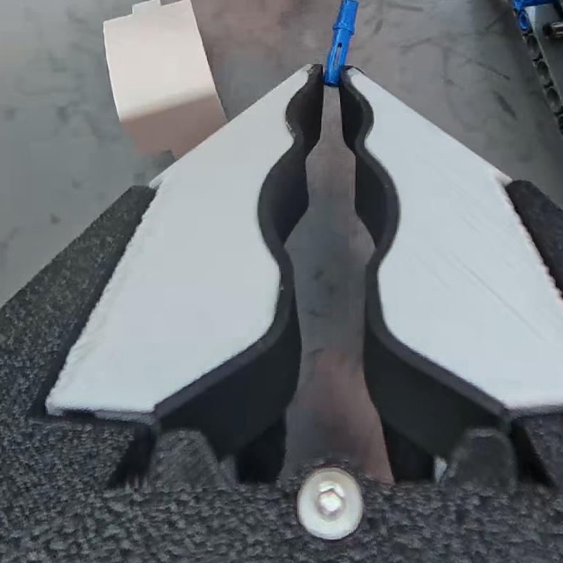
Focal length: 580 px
**Question:** So how far is the spot at pixel (x=100, y=231) from the small blue pin at (x=341, y=37)?
a) 8.0 cm b) 29.6 cm c) 15.4 cm
**Answer:** a) 8.0 cm

**Question:** Is the distance from the camera to the spot at pixel (x=35, y=331) greater than the distance to the small blue pin at (x=341, y=37)?
a) Yes b) No
**Answer:** b) No

**Question:** I'd like the distance from the camera to the spot at pixel (x=147, y=3).
a) 14.7 cm b) 21.1 cm c) 30.4 cm d) 10.3 cm
**Answer:** a) 14.7 cm

**Question:** Quick one: depth of the spot at pixel (x=100, y=231)?
a) 17.9 cm b) 9.0 cm c) 4.5 cm
**Answer:** b) 9.0 cm

**Question:** Give me the depth of the spot at pixel (x=130, y=276).
a) 38.9 cm b) 3.9 cm c) 18.0 cm d) 8.3 cm
**Answer:** d) 8.3 cm

**Question:** Which is nearer to us in this shot, the spot at pixel (x=411, y=203) or the spot at pixel (x=507, y=561)?
a) the spot at pixel (x=411, y=203) b) the spot at pixel (x=507, y=561)
**Answer:** b) the spot at pixel (x=507, y=561)

